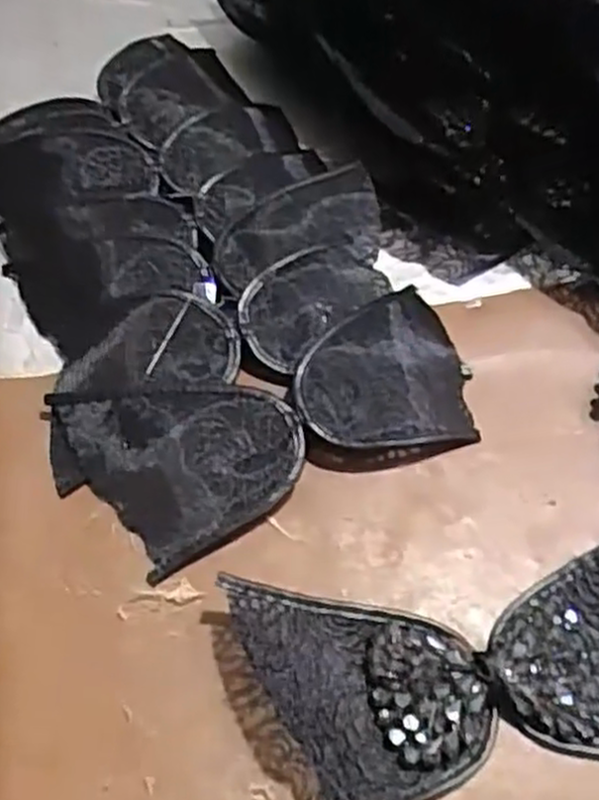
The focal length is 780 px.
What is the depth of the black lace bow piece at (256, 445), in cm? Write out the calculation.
Opposite edges: (56, 486), (437, 316)
True size ≈ 20.2 cm
Size in the image = sqrt((437 - 56)^2 + (486 - 316)^2) = 417 px
Depth = focal length * true size / size in the image = 780 * 20.2 / 417 = 37.8 cm
